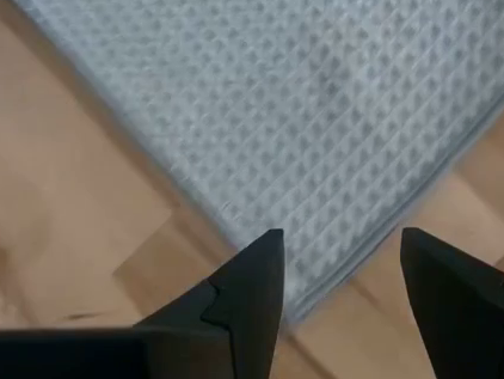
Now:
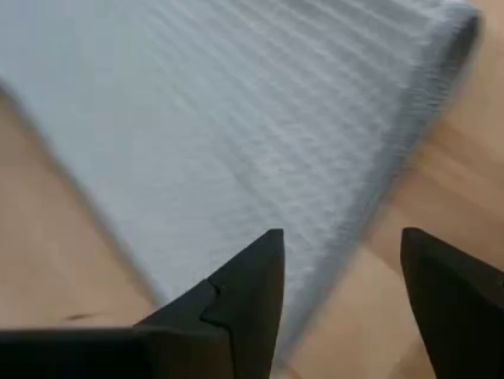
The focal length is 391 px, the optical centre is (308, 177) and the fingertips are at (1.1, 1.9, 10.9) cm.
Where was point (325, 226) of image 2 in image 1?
[424, 148]
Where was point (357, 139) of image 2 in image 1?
[472, 67]
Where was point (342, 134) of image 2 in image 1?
[457, 59]
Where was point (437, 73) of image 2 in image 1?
out of view
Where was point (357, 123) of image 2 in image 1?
[475, 52]
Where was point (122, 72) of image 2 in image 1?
out of view
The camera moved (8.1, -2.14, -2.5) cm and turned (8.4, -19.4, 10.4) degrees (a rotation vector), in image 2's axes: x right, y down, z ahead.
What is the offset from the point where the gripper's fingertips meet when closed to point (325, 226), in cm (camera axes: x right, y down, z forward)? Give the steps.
Match in image 1: (424, 148)
Lens distortion: small
With the camera's turn undone = (424, 148) rotated by (-8.4, 19.4, -10.4) degrees = (586, 168)
Shift in x = 586 - 325 = 261 px
Pixels from centre = 586 - 308 = 278 px
Depth = (focal length * move right - pixels from centre * move ahead) / shift = (391 * 8.1 - 278 * (-2.5)) / 261 = (3167.1 - (-695)) / 261 = 3862.1 / 261 = 14.8 cm
Right of the camera = (x - centre x) * depth / focal length = (325 - 308) * 14.8 / 391 = 0.6 cm
Down from the camera = (y - centre y) * depth / focal length = (226 - 177) * 14.8 / 391 = 1.9 cm
From the fingertips = (right, down, depth) - fingertips = (0.6, 1.9, 14.8) - (1.1, 1.9, 10.9) = (-0.5, 0.0, 3.9) cm
If I closed now, would that point be between the fingertips? no
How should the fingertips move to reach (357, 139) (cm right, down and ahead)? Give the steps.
Match in image 1: (472, 67)
Lens distortion: small
With the camera's turn undone = (472, 67) rotated by (-8.4, 19.4, -10.4) degrees = (625, 64)
Shift in x = 625 - 357 = 268 px
Pixels from centre = 625 - 308 = 317 px
Depth = (focal length * move right - pixels from centre * move ahead) / shift = (391 * 8.1 - 317 * (-2.5)) / 268 = (3167.1 - (-792.5)) / 268 = 3959.6 / 268 = 14.8 cm
Right of the camera = (x - centre x) * depth / focal length = (357 - 308) * 14.8 / 391 = 1.9 cm
Down from the camera = (y - centre y) * depth / focal length = (139 - 177) * 14.8 / 391 = -1.4 cm
From the fingertips = (right, down, depth) - fingertips = (1.9, -1.4, 14.8) - (1.1, 1.9, 10.9) = (0.8, -3.3, 3.9) cm
If I closed now, would that point be between the fingertips? no
